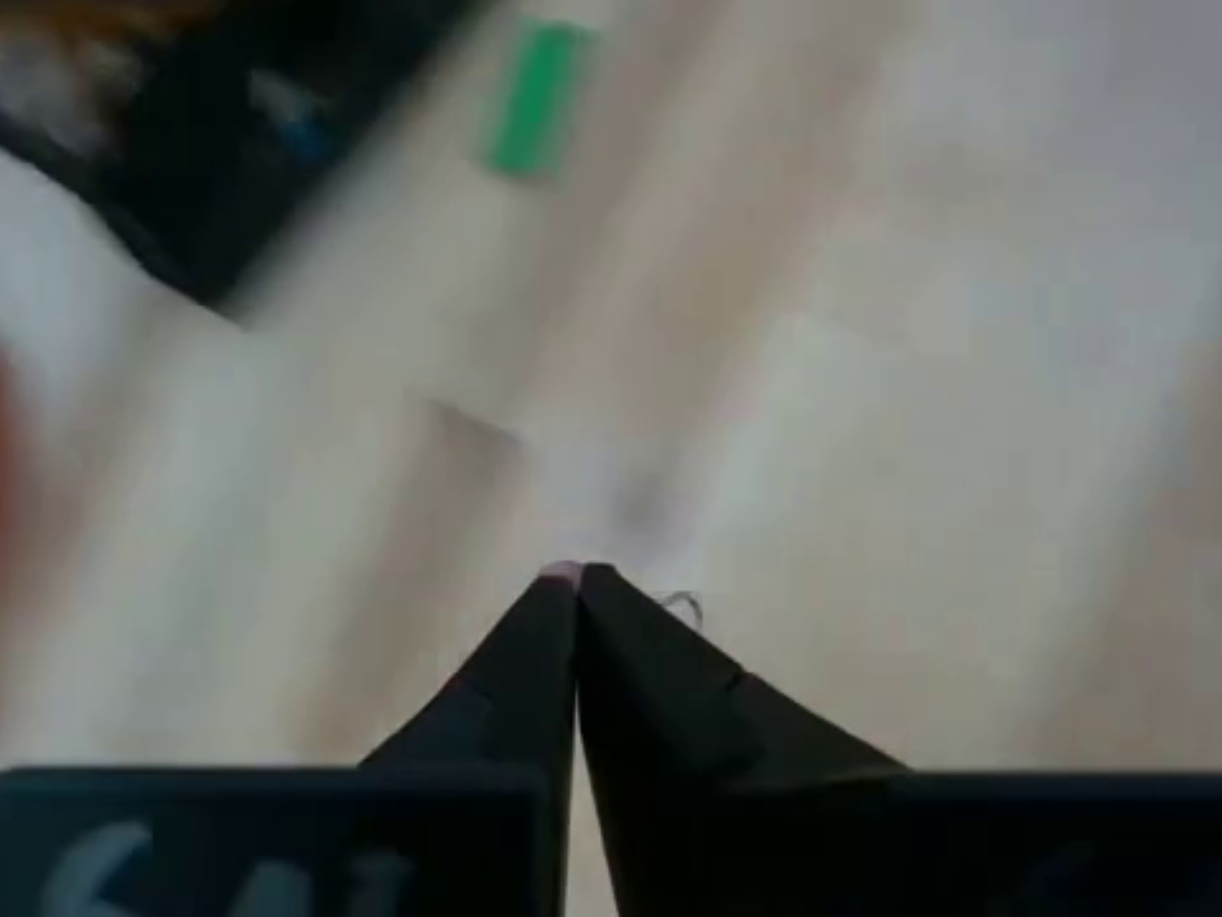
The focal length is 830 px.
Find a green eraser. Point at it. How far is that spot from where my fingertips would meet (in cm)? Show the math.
Where the fingertips would meet: at (580, 610), depth ≈ 11.0 cm
Green eraser: at (525, 154), depth ≈ 23.4 cm
Ahead = object depth - fingertip depth = 23.4 - 11.0 = 12.4 cm
Right of the fingertips ≈ -0.4 cm
Down from the fingertips ≈ -10.8 cm
Straight-line distance = √(ahead² + right² + down²) = √(12.4² + (-0.4)² + (-10.8)²) = 16.4 cm
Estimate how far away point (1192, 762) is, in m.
0.165
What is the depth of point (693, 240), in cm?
21.9
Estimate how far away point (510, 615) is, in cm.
9.0
